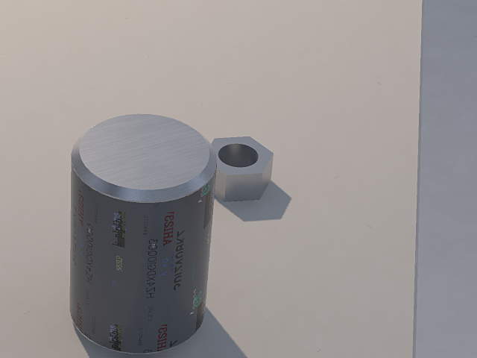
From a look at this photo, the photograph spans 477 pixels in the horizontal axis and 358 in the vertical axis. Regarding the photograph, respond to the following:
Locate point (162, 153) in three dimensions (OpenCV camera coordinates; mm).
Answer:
(-39, -13, 773)

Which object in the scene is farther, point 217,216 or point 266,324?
point 217,216

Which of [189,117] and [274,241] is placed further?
[189,117]

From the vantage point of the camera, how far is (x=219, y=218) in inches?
35.89

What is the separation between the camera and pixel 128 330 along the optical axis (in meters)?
0.797

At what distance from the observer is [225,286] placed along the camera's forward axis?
863mm

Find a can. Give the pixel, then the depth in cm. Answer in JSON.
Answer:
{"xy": [140, 232], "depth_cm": 75.8}

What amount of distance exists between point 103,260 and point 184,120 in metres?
0.234

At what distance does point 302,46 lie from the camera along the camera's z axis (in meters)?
1.077

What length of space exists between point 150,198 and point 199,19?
1.217 ft

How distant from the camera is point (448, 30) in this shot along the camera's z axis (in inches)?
112.66

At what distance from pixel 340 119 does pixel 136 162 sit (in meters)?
0.271

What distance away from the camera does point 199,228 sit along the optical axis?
2.546ft

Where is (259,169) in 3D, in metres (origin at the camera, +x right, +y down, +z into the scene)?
(0.013, -0.006, 0.920)

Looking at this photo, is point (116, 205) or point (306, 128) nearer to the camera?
point (116, 205)

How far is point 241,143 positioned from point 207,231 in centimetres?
16.2

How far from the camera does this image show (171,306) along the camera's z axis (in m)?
0.793

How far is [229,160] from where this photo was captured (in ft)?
3.106
